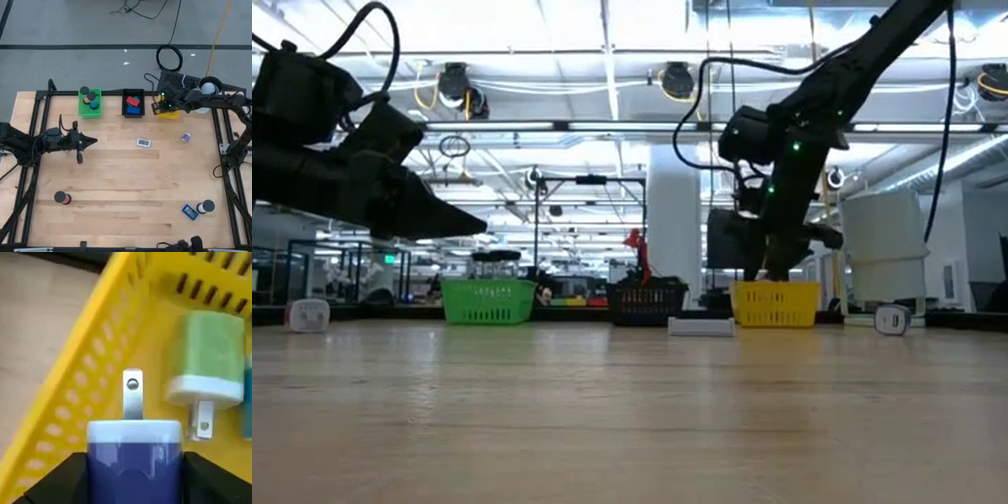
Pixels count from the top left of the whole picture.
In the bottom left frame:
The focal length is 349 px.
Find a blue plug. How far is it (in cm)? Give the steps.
Pixel: (135, 476)
Opposite edges: (88, 455), (180, 455)
Size in the image = 180 - 88 = 92 px
True size ≈ 2.8 cm
Distance = focal length · true size / size in the image = 349 · 2.8 / 92 = 10.6 cm
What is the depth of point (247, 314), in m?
0.159
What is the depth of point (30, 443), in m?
0.113
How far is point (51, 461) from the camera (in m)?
0.134
